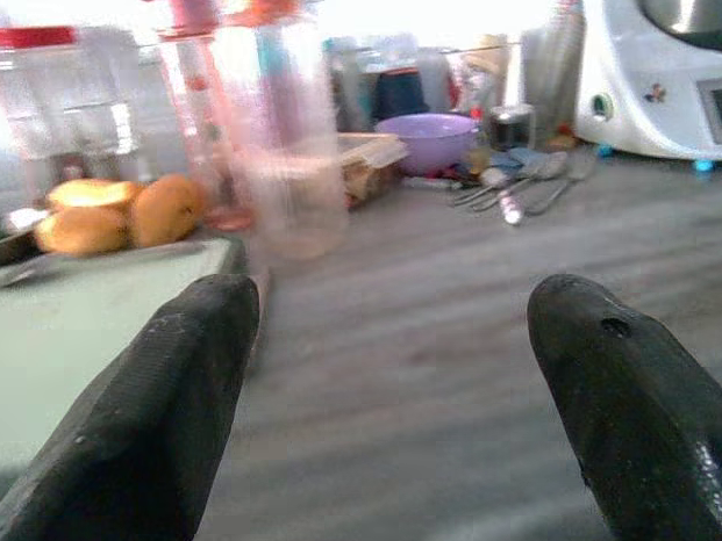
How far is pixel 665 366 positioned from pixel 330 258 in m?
0.38

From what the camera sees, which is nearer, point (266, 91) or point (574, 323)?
point (574, 323)

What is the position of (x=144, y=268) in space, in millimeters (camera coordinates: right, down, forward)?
(-186, -2, 410)

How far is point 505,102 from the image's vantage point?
716mm

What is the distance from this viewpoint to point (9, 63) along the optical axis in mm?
633

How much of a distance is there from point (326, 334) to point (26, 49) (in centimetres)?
60.6

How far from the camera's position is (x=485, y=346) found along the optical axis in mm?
286

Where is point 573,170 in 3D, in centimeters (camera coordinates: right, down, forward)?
(26.6, -12.6, 58.7)

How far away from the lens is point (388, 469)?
21.4 centimetres

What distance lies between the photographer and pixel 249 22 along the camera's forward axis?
0.35 m

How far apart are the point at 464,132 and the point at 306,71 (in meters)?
0.28

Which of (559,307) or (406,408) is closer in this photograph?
(559,307)

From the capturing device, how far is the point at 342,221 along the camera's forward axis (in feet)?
1.49

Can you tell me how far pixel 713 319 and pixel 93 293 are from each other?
0.44m

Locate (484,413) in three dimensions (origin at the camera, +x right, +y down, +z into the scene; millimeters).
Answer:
(62, 72, 237)

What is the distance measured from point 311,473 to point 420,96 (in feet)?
2.10

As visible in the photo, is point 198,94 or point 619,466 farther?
point 198,94

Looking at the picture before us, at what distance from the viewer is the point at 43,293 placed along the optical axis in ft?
1.28

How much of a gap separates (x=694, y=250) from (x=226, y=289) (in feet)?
1.31

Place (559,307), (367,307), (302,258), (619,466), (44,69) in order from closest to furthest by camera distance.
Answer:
(619,466) < (559,307) < (367,307) < (302,258) < (44,69)

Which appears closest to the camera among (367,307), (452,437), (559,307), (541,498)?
(559,307)

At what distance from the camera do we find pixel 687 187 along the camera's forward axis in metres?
0.50

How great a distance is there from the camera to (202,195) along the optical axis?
1.792 feet
